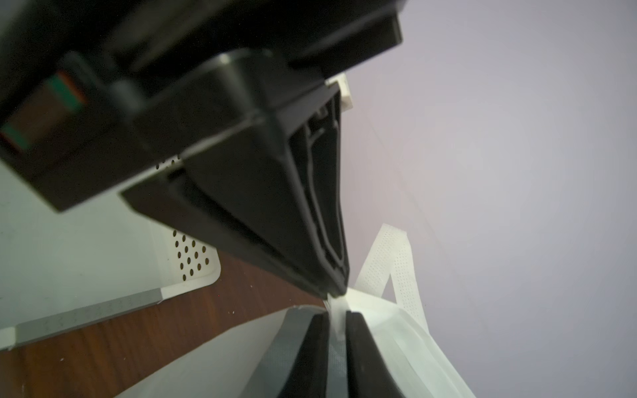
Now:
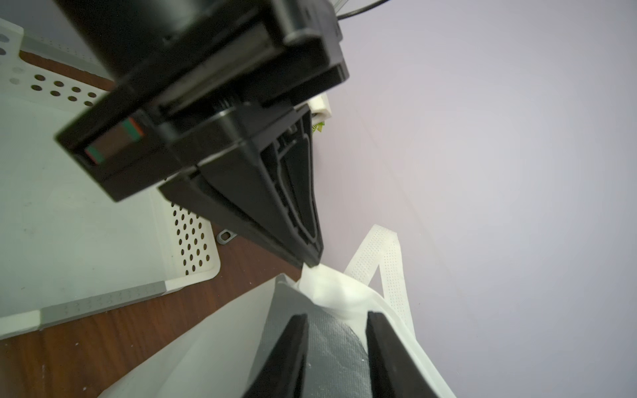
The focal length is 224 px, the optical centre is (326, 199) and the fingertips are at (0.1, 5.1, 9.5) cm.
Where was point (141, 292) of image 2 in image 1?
[134, 301]
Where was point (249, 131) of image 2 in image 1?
[272, 100]
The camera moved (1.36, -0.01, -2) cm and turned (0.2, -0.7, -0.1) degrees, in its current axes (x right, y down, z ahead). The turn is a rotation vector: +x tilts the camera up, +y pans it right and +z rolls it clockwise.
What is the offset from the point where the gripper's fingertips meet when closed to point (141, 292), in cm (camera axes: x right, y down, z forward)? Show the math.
Match in image 1: (134, 301)
Lens distortion: small
Corrected for the turn = (134, 301) rotated by (-0.2, 0.7, 0.1) degrees = (138, 301)
Parallax in y = 301 - 292 = 9 px, too small to triangulate
Estimated depth ≈ 23.2 cm
Right of the camera ≈ -19.4 cm
Down from the camera ≈ 9.0 cm
From the fingertips = (right, down, depth) - fingertips = (-19.4, 9.0, 23.2) - (0.1, 5.1, 9.5) = (-19.5, 3.9, 13.7) cm
Between the fingers? no
